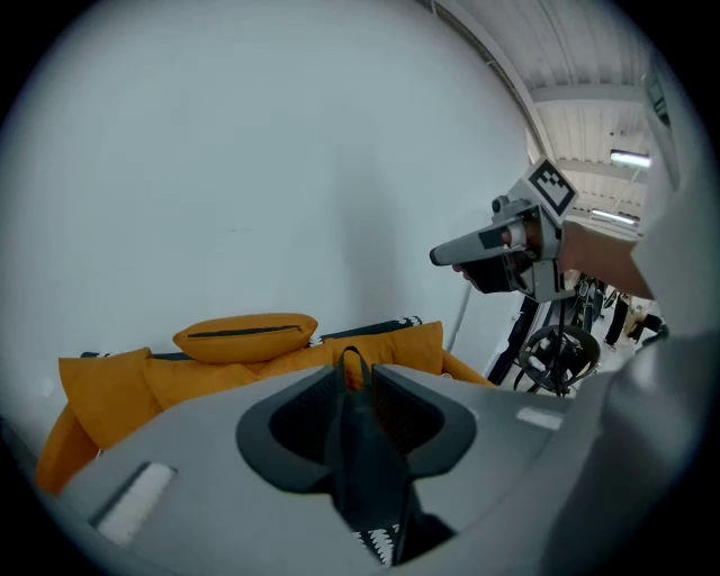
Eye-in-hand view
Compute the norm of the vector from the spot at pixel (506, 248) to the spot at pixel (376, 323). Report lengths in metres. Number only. 0.621
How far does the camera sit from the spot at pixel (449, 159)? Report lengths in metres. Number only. 0.659
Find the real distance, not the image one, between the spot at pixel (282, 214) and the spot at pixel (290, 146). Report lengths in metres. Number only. 0.206
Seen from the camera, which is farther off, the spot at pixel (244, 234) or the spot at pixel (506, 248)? spot at pixel (244, 234)
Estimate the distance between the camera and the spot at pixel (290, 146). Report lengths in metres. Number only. 0.389
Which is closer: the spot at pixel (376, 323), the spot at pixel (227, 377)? spot at pixel (227, 377)
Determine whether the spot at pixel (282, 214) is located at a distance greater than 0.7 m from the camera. no
